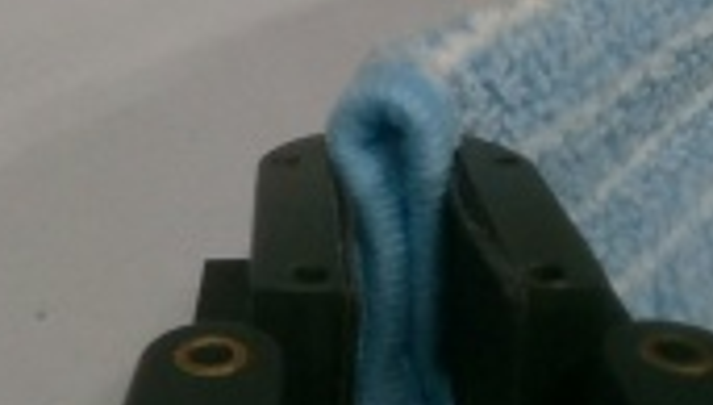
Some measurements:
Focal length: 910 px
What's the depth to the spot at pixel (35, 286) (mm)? 124 mm
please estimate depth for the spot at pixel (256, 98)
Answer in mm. 150 mm
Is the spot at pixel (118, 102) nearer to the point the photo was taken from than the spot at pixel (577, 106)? no
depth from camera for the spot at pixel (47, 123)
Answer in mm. 134 mm
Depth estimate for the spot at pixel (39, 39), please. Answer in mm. 140 mm
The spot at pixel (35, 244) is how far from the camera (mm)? 126 mm
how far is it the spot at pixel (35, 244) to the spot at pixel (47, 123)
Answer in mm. 20 mm
